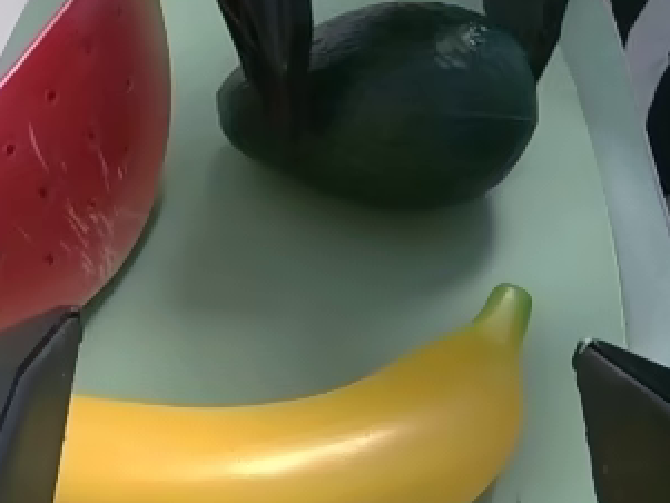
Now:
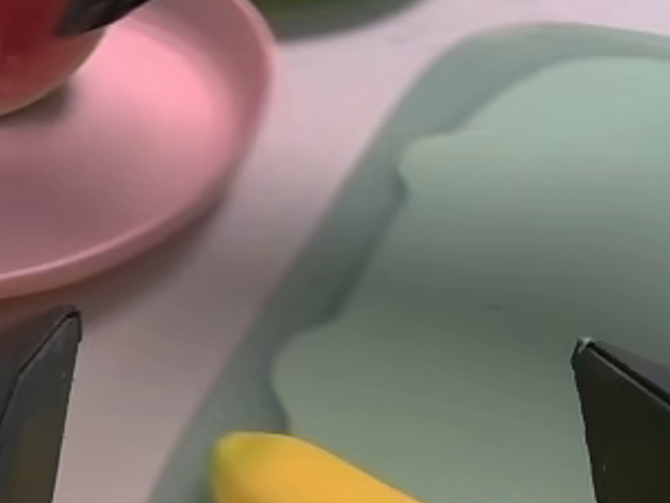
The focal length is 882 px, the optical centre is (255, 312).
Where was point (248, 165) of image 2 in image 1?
out of view
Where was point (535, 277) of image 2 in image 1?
[180, 160]
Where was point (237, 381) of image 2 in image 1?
out of view
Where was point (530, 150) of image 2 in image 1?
hidden
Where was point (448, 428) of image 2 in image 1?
[127, 324]
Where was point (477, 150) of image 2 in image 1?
hidden
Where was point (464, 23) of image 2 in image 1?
out of view
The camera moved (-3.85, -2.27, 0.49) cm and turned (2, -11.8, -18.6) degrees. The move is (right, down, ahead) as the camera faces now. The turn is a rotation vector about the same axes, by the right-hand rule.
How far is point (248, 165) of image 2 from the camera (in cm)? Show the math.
Same point in image 1: out of view, so can't triangulate
Depth: about 30.7 cm
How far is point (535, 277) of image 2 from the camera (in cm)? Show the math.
Same point in image 1: (180, 160)
Lens distortion: small
With the camera's turn undone = (180, 160) rotated by (-2, 11.8, 18.6) degrees = (407, 203)
Disparity in x = 407 - 535 = -128 px
Pixels from centre = 407 - 255 = 152 px
Depth = (focal length * move right - pixels from centre * move ahead) / disparity = (882 * (-3.85) - 152 * 0.49) / (-128) = (-3395.7 - 74.48) / (-128) = -3470.18 / (-128) = 27.1 cm
